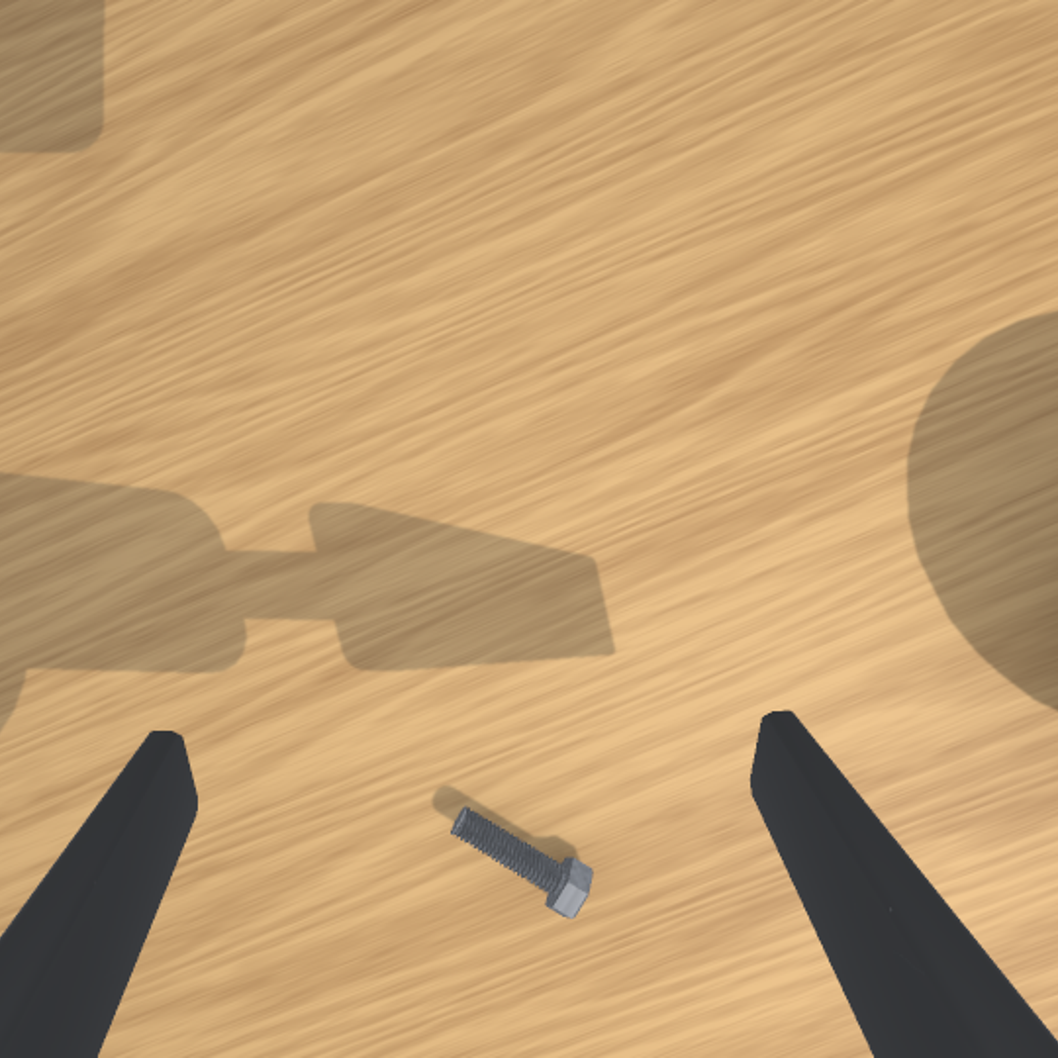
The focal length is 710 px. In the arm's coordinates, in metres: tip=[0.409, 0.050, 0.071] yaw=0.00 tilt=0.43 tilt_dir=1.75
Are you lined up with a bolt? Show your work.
Bolt: pixel (529, 863)
Spot straight below the gripper: (489, 694)
Gap right in the picture ≈ 0.008 m
Gap up in the picture ≈ -0.030 m
Picture right, in the arm's axes = (cos(yaw), sin(yaw)) = (cos(0.00), sin(0.00)) = (1.000, 0.000)
Picture up, in the arm's axes = (-sin(yaw), cos(yaw)) = (0.000, 1.000)
Move = gap right × picture right + gap up × picture up = 0.008 × (1.000, 0.000) + (-0.030) × (0.000, 1.000) = (0.008, -0.030) m
Target = tip + move = (0.409, 0.050) + (0.008, -0.030) = (0.417, 0.020) m
Distance to move = √(0.008² + (-0.030)²) = 0.031 m
Lined up (within 0.02 m)? 0.031 ≥ 0.02, so no
